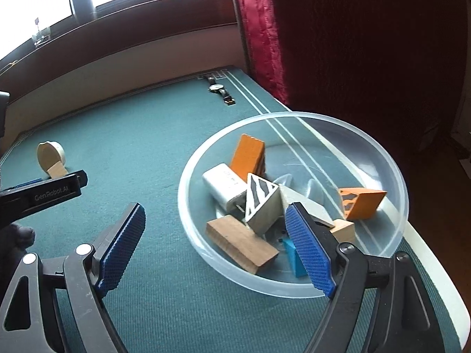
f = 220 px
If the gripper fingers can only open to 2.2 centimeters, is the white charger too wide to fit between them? yes
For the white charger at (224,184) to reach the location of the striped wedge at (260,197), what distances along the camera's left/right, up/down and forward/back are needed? 3.0 centimeters right / 0.7 centimeters down / 3.0 centimeters back
